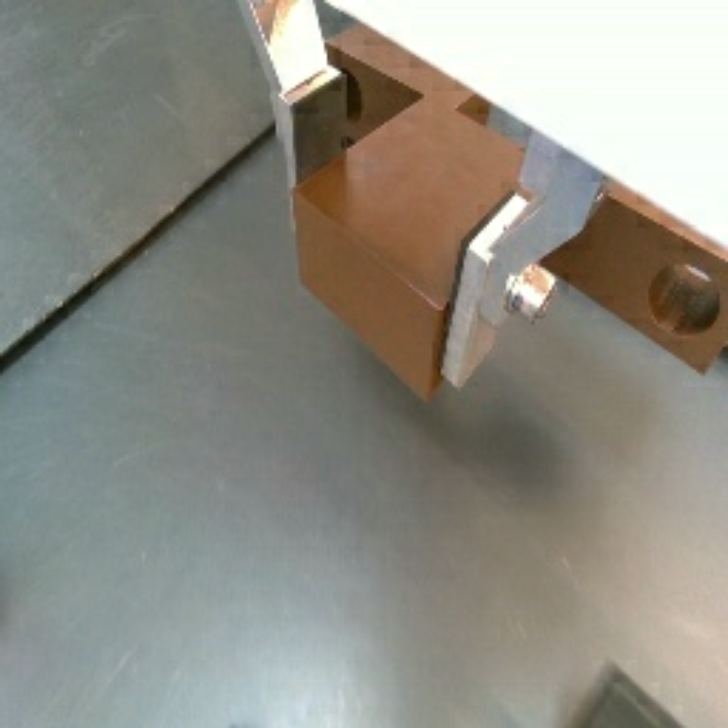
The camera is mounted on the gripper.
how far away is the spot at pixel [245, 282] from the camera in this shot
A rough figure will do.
Along the camera's viewing axis, the spot at pixel [245, 282] is 252 mm out.
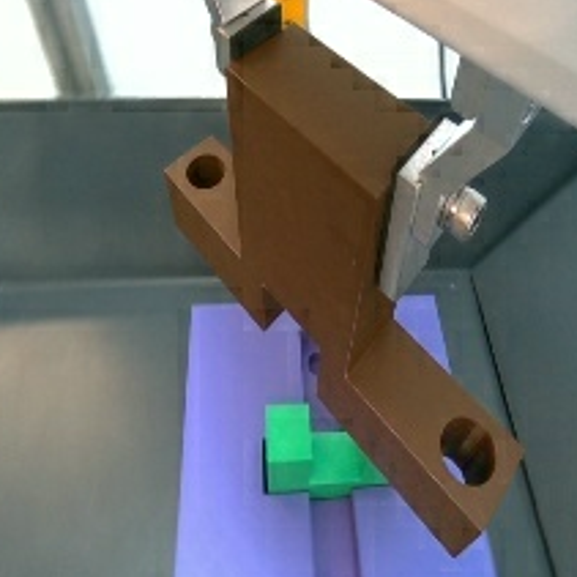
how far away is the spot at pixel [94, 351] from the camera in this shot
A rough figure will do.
Along the camera's viewing axis, the spot at pixel [94, 351] is 430 mm out.
